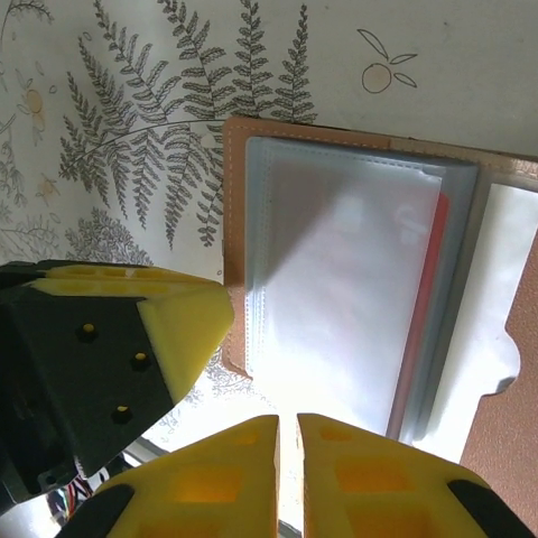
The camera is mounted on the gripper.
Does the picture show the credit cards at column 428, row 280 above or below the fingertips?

Above.

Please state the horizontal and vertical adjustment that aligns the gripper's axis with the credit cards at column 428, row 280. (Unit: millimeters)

Right: 38 mm; up: 19 mm.

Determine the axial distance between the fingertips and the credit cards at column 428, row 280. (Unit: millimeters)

About 35 mm.

